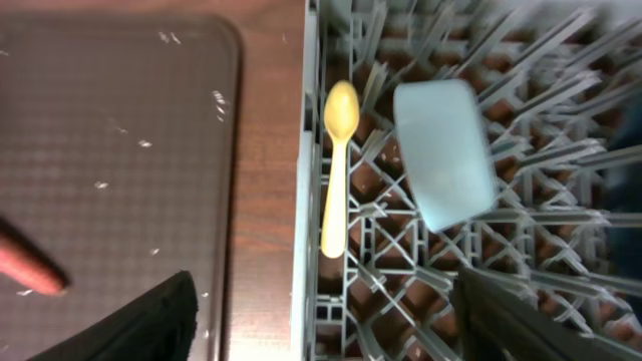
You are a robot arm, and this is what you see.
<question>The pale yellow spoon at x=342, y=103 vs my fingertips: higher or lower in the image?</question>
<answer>higher</answer>
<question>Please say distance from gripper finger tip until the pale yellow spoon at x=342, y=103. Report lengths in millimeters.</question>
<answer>~229 mm</answer>
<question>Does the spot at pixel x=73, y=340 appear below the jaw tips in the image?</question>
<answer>yes</answer>
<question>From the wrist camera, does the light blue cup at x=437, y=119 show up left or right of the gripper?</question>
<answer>right</answer>
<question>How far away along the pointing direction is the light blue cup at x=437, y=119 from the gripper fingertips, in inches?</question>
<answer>~5.5 in</answer>
